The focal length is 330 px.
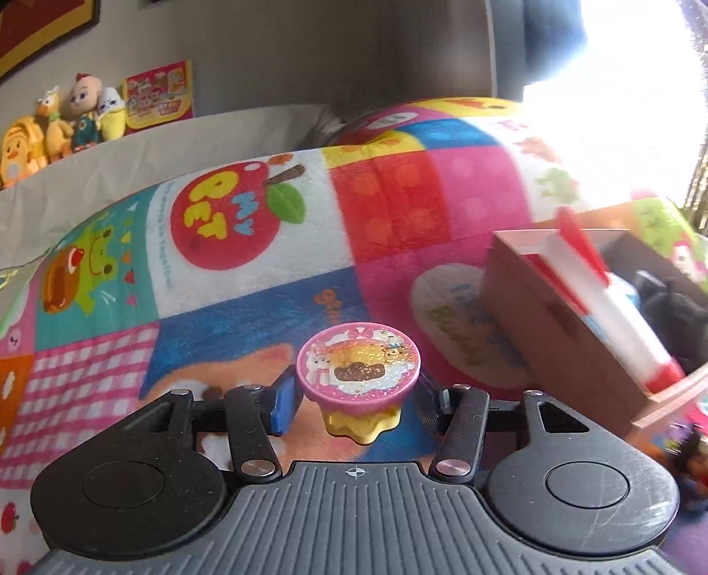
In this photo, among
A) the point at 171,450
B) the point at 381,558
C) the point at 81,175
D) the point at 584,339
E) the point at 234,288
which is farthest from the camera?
the point at 81,175

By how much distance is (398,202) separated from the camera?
299 mm

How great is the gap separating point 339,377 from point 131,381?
0.690ft

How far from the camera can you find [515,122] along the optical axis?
381mm

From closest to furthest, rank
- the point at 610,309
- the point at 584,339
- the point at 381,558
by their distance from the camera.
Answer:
the point at 381,558 → the point at 584,339 → the point at 610,309

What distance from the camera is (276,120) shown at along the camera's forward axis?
785 millimetres

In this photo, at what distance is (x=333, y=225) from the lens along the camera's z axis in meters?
0.30

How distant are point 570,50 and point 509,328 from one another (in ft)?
5.54

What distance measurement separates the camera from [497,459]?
0.16 m

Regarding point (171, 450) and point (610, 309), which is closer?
point (171, 450)

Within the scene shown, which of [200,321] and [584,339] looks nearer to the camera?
[584,339]

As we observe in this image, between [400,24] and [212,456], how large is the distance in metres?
1.05

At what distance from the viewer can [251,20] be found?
30.11 inches

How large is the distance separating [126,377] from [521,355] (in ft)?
1.07

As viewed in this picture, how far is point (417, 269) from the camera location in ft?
1.01

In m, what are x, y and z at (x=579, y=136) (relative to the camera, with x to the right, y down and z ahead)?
(0.349, -0.242, 0.385)

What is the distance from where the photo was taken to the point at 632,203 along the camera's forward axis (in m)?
0.33

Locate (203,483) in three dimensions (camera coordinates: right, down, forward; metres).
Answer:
(-0.030, 0.038, 0.052)

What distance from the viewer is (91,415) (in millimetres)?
184

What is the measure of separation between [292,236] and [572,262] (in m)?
0.24

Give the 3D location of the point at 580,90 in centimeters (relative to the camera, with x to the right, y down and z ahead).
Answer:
(111.6, -99.3, 112.0)

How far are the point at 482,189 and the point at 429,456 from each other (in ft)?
0.84
